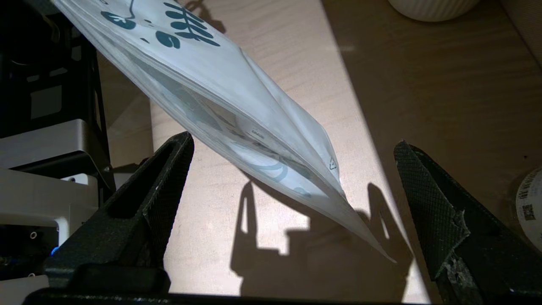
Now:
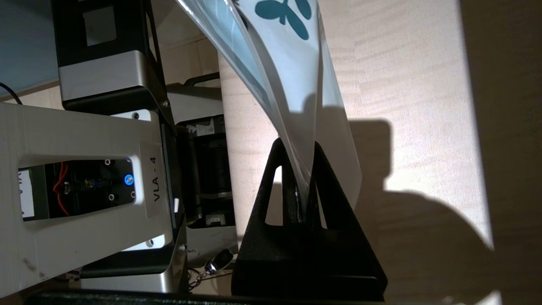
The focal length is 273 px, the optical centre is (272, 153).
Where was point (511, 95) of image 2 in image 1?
[392, 112]
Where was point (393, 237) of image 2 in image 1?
[319, 254]
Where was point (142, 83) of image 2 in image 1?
[82, 148]
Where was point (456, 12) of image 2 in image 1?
[339, 56]
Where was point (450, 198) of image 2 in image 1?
[364, 206]
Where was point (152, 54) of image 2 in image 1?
[96, 124]
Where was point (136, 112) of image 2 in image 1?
[73, 177]
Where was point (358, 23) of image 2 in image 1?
[266, 70]
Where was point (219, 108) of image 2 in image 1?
hidden
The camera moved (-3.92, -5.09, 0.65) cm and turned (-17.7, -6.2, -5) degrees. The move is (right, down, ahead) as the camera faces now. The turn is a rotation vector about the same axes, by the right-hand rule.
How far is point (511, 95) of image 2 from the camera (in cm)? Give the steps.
Same point in image 1: (392, 112)
Lens distortion: small
Without the rotation = (392, 112) rotated by (17.7, 6.2, 5) degrees = (451, 27)
Parallax in y = 27 - 95 = -68 px
Pixels from centre = 27 - 153 = -126 px
Depth = (focal length * move down - pixels from centre * move ahead) / parallax = (273 * (-5.09) - (-126) * 0.65) / (-68) = (-1389.57 - (-81.9)) / (-68) = -1307.67 / (-68) = 19.2 cm
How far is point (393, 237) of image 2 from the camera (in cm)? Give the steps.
Same point in image 1: (319, 254)
Lens distortion: small
Without the rotation = (319, 254) rotated by (17.7, 6.2, 5) degrees = (341, 171)
Parallax in y = 171 - 237 = -66 px
Pixels from centre = 171 - 153 = 18 px
Depth = (focal length * move down - pixels from centre * move ahead) / parallax = (273 * (-5.09) - 18 * 0.65) / (-66) = (-1389.57 - 11.7) / (-66) = -1401.27 / (-66) = 21.2 cm
